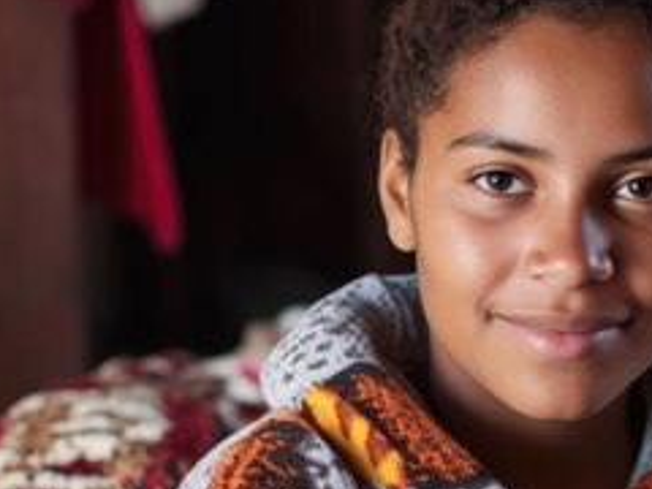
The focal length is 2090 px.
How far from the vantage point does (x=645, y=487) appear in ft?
4.70

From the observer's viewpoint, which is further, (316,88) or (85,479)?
(316,88)

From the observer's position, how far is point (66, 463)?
1783 mm

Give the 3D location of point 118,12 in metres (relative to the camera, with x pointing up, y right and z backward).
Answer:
(0.37, -0.33, -3.40)

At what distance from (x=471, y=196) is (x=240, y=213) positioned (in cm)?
336

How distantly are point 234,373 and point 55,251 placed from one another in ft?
3.76

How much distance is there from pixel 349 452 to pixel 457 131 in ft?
0.73

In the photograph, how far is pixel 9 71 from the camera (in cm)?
312

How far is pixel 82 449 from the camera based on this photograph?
71.1 inches

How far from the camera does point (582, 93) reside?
4.39ft

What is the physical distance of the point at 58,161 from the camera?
3.19 m

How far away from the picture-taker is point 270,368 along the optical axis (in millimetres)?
1416

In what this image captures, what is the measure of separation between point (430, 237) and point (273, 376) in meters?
0.14

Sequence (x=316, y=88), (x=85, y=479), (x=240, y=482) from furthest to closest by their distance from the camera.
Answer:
(x=316, y=88) > (x=85, y=479) > (x=240, y=482)

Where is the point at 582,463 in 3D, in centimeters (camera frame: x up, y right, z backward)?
(-15, 18, -146)

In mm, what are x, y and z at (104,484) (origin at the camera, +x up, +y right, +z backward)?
(-200, -184, -1740)

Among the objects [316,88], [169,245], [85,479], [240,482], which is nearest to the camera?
[240,482]

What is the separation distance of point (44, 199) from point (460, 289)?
1.90 metres

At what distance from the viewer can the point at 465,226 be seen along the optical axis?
1357mm

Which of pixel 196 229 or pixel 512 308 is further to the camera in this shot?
pixel 196 229

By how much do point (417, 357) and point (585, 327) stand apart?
7.8 inches

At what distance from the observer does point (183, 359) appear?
87.9 inches

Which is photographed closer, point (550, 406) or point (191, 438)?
point (550, 406)
